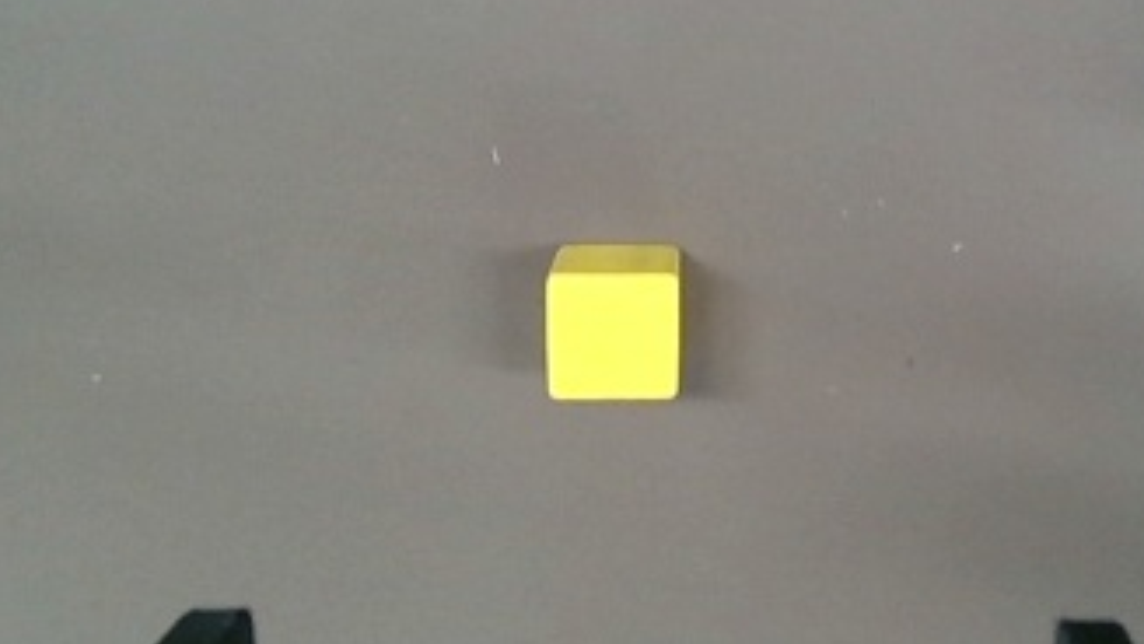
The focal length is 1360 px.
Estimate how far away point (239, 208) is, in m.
0.554
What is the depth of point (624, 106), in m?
0.547
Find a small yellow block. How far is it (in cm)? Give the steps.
Pixel: (613, 295)
Edge pixels: (547, 323), (680, 323)
Apparent size = 680 - 547 = 133 px
Physical size ≈ 5.0 cm
Depth = focal length × physical size / apparent size = 1360 × 5.0 / 133 = 51.1 cm
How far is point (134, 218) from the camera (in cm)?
55.5
